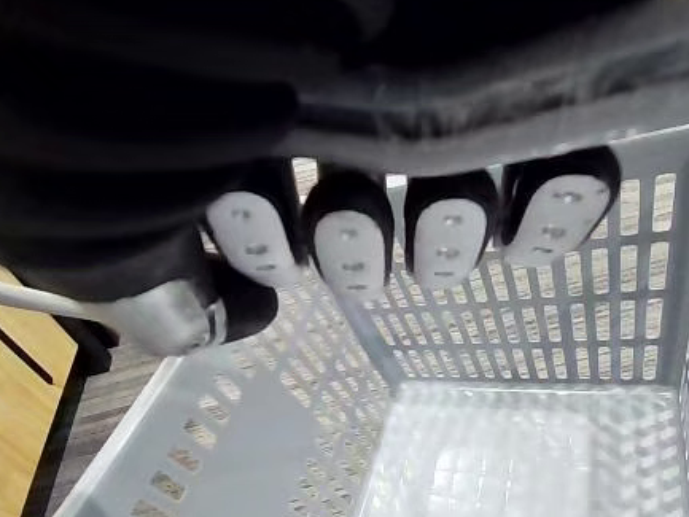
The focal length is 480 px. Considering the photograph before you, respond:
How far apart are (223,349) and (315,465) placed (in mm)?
119

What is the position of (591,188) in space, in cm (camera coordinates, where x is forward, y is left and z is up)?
(8.2, -4.2, 1.2)

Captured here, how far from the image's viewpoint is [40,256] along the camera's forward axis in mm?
71

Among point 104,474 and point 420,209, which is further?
point 104,474

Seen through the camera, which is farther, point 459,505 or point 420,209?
point 459,505

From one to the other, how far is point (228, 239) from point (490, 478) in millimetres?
318

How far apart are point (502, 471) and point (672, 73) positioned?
1.104ft

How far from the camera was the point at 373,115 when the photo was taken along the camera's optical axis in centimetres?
6.7

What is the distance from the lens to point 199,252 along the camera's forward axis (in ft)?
0.29

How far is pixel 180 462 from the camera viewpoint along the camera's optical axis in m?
0.23

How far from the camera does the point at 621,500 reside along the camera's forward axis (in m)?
0.29

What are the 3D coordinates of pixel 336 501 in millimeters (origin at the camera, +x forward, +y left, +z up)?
(329, 6, -173)

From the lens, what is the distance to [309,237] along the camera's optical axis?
0.09 metres

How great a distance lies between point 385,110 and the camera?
6.7 cm

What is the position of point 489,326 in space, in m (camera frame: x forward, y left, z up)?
(0.348, -0.107, -0.051)

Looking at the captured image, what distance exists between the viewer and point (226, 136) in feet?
0.21

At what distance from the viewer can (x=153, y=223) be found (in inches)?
2.76

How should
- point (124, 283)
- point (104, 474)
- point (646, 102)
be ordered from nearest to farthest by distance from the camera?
point (646, 102) < point (124, 283) < point (104, 474)

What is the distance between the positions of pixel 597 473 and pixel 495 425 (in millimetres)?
75

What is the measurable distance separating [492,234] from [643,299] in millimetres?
228

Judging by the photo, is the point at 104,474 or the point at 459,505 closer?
the point at 104,474

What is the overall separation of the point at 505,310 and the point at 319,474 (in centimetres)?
17.5

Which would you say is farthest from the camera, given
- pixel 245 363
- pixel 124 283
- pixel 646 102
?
pixel 245 363
